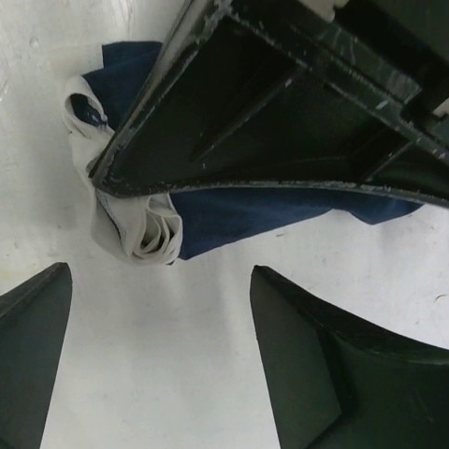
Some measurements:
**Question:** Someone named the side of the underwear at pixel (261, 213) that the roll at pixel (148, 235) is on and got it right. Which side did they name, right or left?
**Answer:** Left

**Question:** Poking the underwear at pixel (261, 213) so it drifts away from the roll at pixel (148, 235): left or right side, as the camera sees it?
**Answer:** Left

